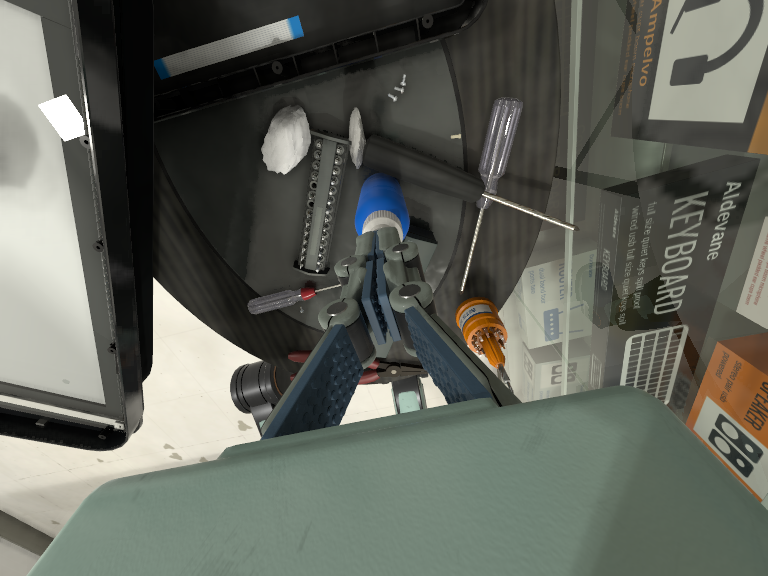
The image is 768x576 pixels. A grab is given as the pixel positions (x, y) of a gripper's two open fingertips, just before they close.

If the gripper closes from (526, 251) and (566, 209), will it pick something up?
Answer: No

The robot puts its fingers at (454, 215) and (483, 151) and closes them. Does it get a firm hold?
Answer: Yes

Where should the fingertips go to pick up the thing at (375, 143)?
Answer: [[435, 201], [460, 154]]

